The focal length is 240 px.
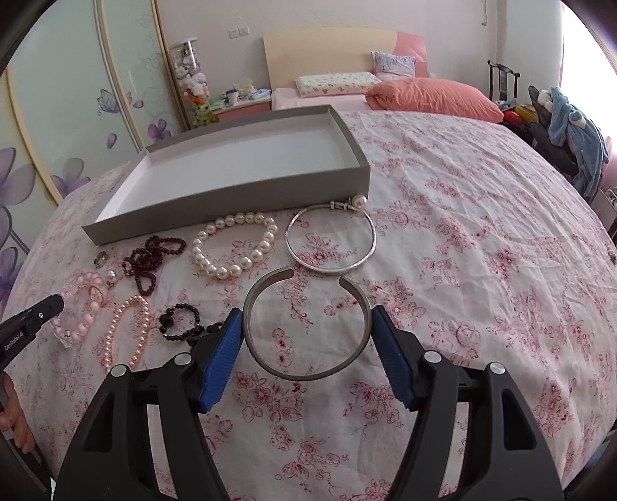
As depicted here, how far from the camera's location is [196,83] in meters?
1.464

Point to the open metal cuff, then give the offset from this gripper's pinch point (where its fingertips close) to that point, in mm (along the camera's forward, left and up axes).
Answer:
[309,372], offset (-13, 0, -30)

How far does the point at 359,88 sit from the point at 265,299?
5.874 feet

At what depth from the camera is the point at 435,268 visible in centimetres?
15.0

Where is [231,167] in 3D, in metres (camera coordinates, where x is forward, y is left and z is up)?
(0.268, 0.093, 0.101)

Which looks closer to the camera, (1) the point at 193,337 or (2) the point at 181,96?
(1) the point at 193,337

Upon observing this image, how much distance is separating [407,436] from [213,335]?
0.354 ft

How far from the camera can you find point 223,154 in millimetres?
296

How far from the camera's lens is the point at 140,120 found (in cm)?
115.4

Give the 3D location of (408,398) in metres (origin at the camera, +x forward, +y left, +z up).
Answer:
(0.061, -0.032, -0.048)

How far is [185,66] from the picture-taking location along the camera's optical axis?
1.312 metres

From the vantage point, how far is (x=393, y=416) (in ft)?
0.310

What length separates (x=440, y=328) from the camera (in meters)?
0.122

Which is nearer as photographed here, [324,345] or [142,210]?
[324,345]

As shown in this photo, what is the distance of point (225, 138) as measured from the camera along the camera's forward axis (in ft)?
1.075

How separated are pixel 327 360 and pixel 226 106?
2030 mm

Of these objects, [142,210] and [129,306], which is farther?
[142,210]

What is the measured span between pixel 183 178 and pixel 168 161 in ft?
0.295
